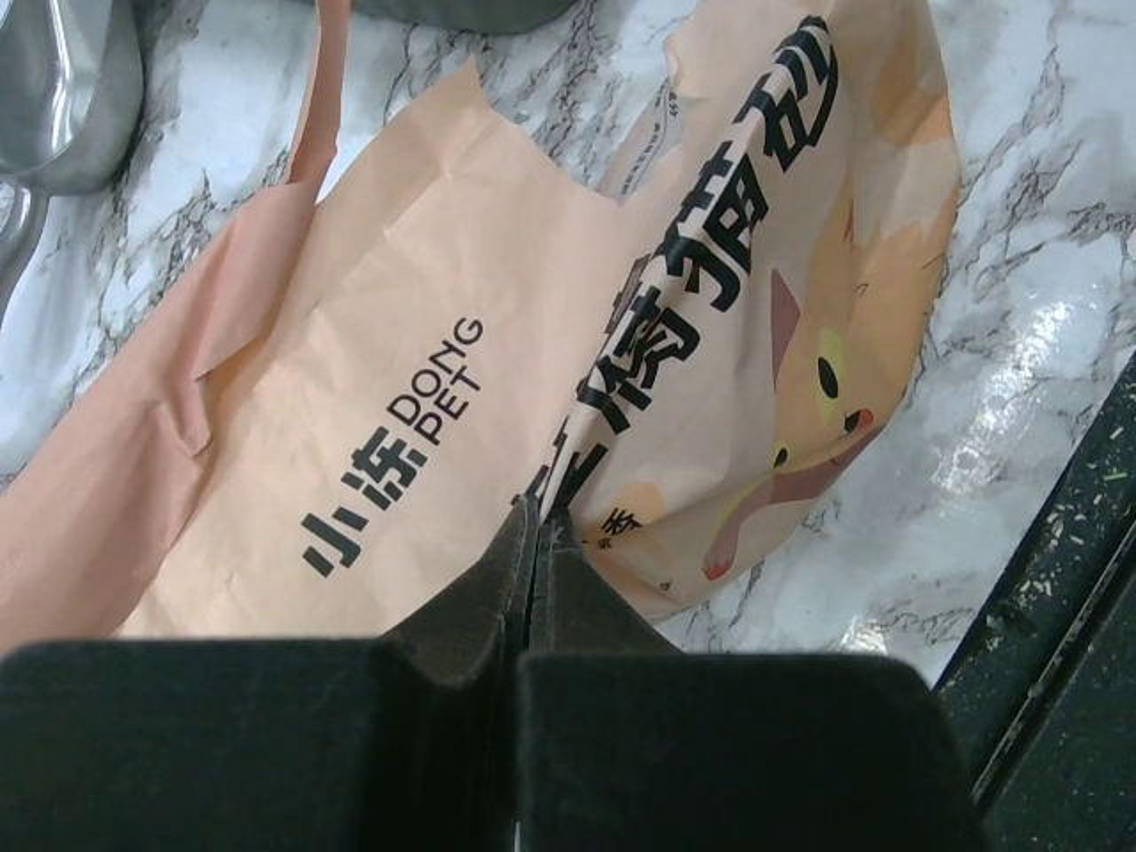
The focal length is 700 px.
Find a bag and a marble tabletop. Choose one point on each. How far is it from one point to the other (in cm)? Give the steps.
Bag: at (426, 338), depth ~ 16.0 cm
Marble tabletop: at (1048, 231), depth ~ 27.4 cm
Difference across the image ~ 23.1 cm
Depth difference = 27.4 - 16.0 = 11.4 cm
Straight-line distance = sqrt(difference across the image**2 + depth difference**2) = sqrt(23.1**2 + 11.4**2) = 25.8 cm
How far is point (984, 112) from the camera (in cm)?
28.4
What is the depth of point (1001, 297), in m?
0.275
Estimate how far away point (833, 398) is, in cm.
17.4
